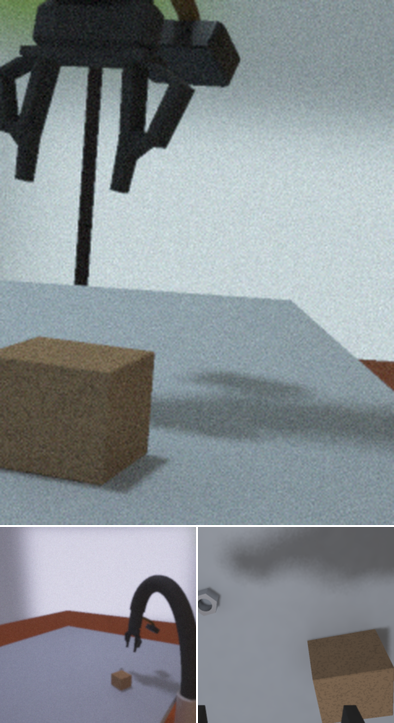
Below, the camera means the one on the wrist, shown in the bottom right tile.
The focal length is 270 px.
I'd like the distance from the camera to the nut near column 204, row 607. 8.9 inches
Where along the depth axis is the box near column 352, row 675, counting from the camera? 8.5 inches
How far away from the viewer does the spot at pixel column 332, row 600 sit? 9.2 inches
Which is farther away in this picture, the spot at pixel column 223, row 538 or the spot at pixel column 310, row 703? The spot at pixel column 310, row 703
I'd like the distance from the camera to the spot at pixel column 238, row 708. 12.3 inches
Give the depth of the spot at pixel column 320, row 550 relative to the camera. 8.2 inches
